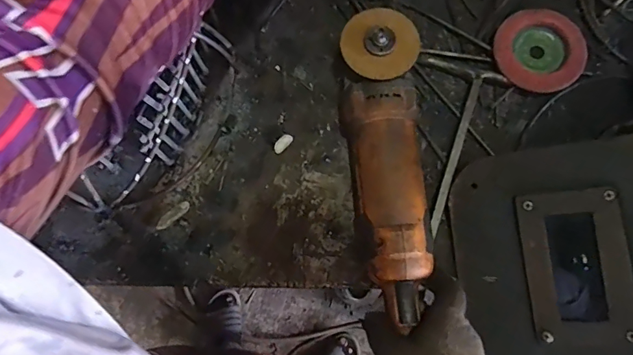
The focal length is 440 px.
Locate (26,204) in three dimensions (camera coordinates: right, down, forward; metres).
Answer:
(-0.123, 0.011, 0.185)

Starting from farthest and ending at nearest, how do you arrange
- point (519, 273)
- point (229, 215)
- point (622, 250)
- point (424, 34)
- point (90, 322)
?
point (424, 34) → point (229, 215) → point (519, 273) → point (622, 250) → point (90, 322)

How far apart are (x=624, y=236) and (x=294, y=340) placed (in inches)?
40.96

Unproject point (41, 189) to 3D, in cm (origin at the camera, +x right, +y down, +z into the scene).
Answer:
(-12.1, 0.5, 19.2)

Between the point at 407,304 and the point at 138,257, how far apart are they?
0.263 metres

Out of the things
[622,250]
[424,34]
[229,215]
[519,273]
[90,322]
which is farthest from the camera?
[424,34]

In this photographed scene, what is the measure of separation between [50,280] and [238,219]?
0.277 metres

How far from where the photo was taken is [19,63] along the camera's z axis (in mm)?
182

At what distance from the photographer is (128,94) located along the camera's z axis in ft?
0.831

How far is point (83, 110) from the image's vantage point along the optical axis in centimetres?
20.9

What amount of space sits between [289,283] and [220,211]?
102 mm

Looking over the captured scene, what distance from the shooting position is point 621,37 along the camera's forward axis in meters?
0.500

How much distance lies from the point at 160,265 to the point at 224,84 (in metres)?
0.205

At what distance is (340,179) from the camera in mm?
464

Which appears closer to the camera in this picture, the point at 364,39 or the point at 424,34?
the point at 364,39

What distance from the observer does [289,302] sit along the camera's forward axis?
1.284 m

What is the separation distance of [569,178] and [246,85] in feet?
1.103

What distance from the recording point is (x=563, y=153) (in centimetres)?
39.1

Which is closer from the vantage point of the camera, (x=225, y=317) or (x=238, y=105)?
(x=238, y=105)

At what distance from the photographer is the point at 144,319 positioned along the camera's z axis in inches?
49.16

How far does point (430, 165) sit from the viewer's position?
1.523ft

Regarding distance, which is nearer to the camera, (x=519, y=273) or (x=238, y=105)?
(x=519, y=273)

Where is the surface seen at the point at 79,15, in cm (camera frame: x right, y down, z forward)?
(-11.4, -7.8, 20.9)
